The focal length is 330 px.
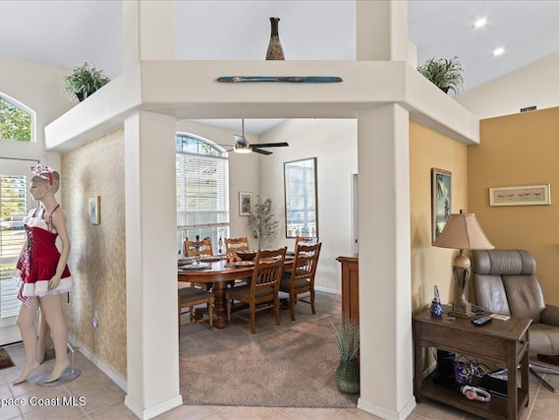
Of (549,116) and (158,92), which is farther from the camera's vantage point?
(549,116)

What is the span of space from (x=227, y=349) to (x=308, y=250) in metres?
1.65

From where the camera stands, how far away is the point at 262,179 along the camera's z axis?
23.5ft

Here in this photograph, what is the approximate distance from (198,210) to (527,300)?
15.9 ft

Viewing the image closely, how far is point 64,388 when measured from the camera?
2690mm

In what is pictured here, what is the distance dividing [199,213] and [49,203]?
3.35 m

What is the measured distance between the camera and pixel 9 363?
3.10m

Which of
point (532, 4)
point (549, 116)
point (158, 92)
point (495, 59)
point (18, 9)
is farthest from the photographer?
point (495, 59)

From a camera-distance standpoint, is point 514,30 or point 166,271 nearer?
point 166,271

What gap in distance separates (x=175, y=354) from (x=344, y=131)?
459 cm

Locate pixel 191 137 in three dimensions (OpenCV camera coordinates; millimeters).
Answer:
(-1624, -1328, 6056)

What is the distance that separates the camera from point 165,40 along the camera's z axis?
2.33m

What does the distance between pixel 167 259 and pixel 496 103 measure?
6143 mm

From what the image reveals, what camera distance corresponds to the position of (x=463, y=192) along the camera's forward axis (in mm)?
3811

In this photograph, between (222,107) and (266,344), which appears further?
(266,344)

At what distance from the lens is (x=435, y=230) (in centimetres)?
299

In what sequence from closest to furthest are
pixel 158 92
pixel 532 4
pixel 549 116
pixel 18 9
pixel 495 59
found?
pixel 158 92 → pixel 18 9 → pixel 549 116 → pixel 532 4 → pixel 495 59

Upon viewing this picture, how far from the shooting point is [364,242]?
239 centimetres

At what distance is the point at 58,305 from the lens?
2875 mm

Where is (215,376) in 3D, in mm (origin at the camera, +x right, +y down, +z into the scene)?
(-563, 1457, 2912)

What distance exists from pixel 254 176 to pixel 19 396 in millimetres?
5282

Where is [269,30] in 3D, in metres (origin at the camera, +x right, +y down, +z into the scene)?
(-0.11, -2.00, 3.74)

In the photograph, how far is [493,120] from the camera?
3.79 metres
